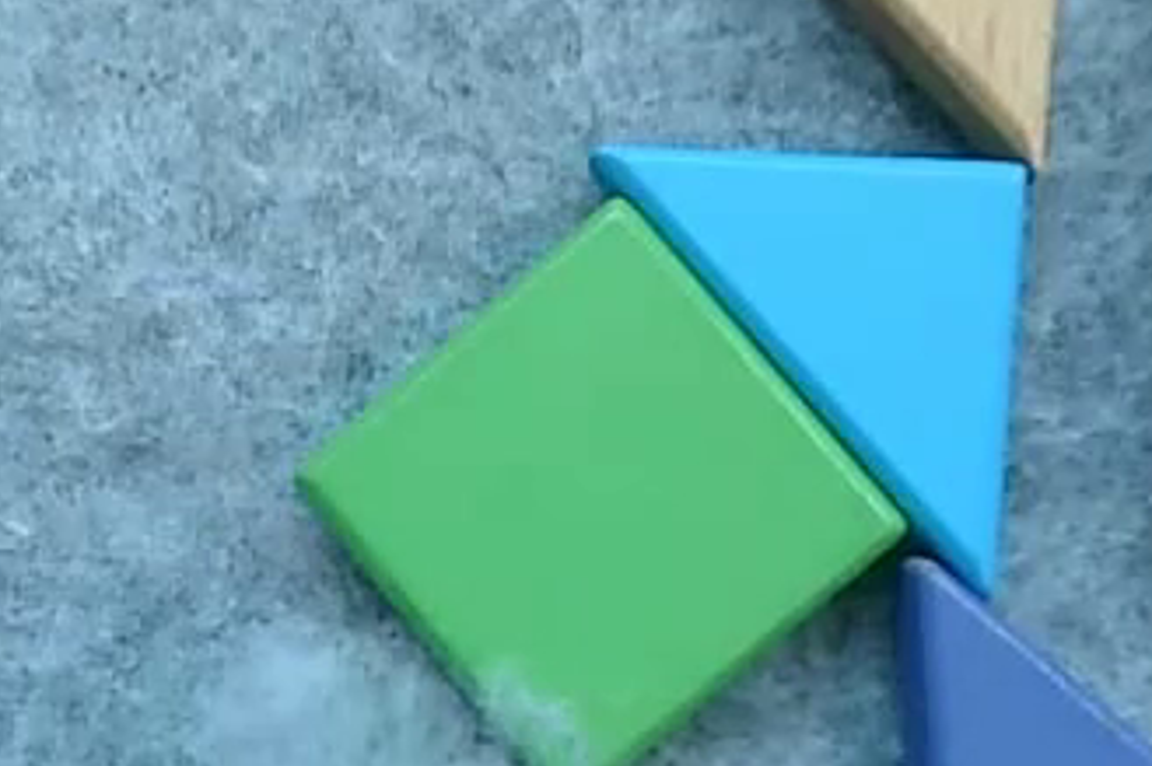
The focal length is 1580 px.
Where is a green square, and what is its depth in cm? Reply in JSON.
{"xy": [590, 498], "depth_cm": 12.1}
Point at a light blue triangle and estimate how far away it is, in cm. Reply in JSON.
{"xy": [870, 271], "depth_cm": 12.1}
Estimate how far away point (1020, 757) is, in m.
0.12
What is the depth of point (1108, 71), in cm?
12.9
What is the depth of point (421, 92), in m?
0.13
